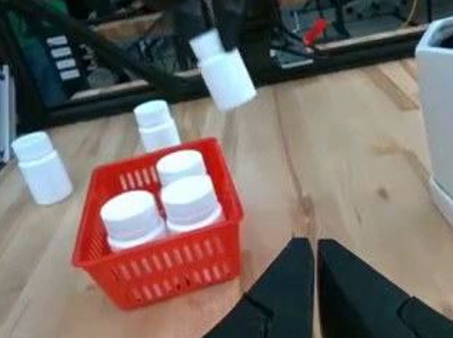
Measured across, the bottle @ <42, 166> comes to 4.1 centimeters.
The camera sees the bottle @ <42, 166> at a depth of 48.0 centimeters.
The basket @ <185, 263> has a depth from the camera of 31.8 centimeters.
